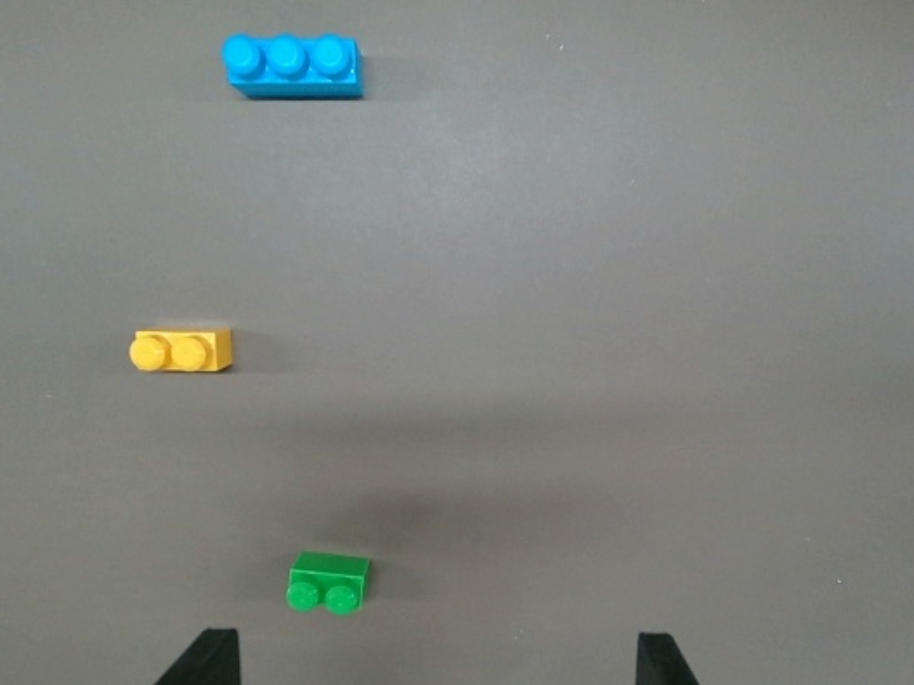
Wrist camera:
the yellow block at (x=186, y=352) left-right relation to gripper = left
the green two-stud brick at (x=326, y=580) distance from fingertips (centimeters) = 42.6
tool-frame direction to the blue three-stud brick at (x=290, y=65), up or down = up
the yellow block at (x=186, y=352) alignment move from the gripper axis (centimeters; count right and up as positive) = [-21.9, 6.2]
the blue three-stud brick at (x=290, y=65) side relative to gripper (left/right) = left
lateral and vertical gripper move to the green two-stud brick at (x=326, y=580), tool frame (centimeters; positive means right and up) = [-12.2, -12.9]
